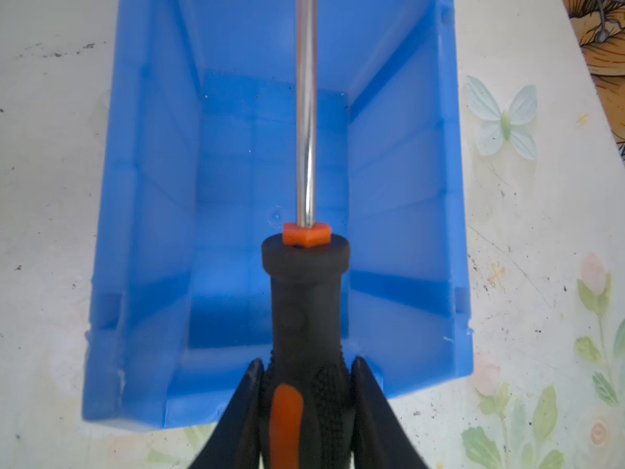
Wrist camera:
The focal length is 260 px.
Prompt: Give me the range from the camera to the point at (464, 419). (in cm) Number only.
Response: 25.3

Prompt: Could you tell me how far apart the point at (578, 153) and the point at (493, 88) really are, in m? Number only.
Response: 0.139

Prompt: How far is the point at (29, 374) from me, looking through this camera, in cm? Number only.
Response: 16.9

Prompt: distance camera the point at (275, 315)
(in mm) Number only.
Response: 75

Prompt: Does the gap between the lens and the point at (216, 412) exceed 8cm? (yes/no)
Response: Yes.

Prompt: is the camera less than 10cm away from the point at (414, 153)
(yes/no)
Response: No.

